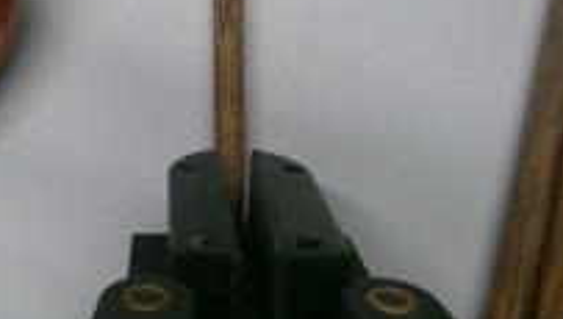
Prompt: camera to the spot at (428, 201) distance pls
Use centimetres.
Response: 12.3

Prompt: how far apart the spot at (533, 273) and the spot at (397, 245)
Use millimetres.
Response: 23

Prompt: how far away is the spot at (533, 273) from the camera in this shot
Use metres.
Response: 0.115

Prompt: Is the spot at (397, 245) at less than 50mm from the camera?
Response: No.

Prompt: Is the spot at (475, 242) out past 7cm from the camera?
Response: Yes.

